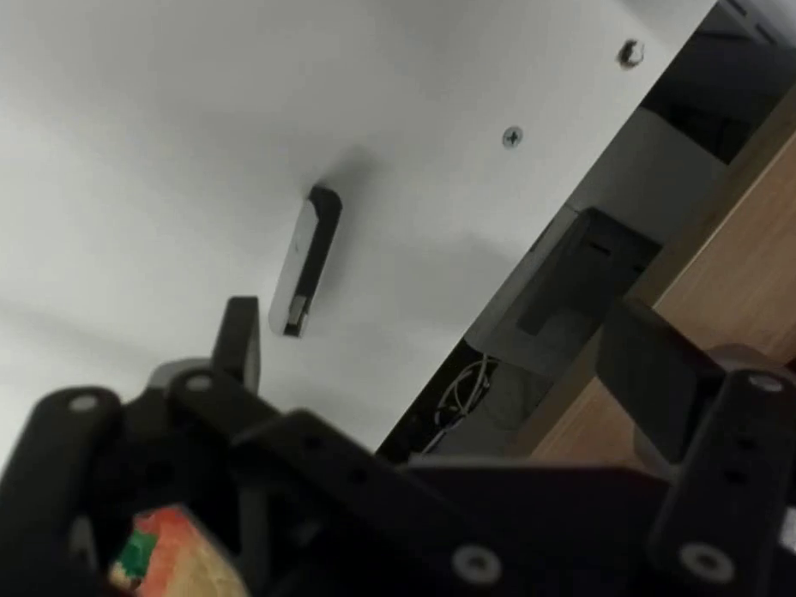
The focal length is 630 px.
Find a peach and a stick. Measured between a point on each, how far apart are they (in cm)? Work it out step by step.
Peach: pixel (183, 557), depth ≈ 22.0 cm
Stick: pixel (306, 256), depth ≈ 20.8 cm
Offset in the image plane ≈ 11.3 cm
Depth offset = 22.0 - 20.8 = 1.2 cm
Straight-line distance = √(offset in the image plane² + depth offset²) = √(11.3² + 1.2²) = 11.4 cm
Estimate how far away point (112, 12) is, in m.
0.175
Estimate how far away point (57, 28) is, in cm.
17.3
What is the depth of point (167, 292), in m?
0.219
